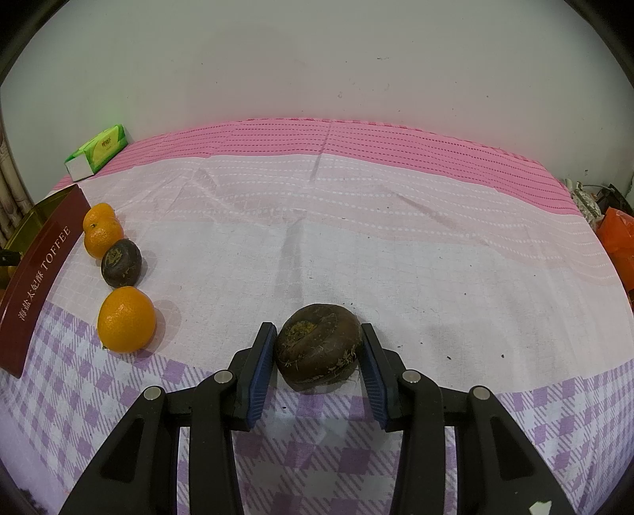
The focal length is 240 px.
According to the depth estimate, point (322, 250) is 15.8 centimetres from the camera.
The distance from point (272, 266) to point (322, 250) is 3.4 centimetres.
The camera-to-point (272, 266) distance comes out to 15.1 centimetres.
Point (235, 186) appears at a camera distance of 21.3 centimetres.
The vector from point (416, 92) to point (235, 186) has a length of 31.1 centimetres.
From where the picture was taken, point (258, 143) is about 28.3 centimetres away.
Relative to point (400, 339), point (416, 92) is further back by 16.1 centimetres.
